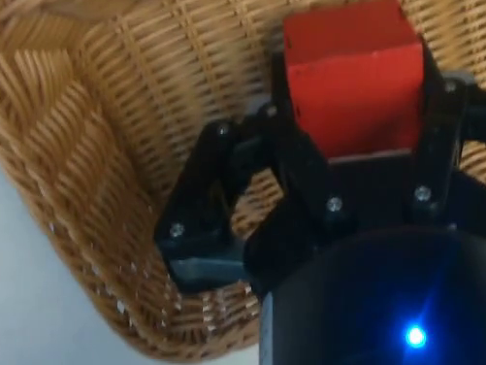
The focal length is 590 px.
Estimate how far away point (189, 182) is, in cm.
16.9
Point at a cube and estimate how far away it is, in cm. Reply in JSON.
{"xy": [353, 77], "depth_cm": 19.7}
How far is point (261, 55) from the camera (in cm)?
27.2
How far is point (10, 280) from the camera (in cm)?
33.1
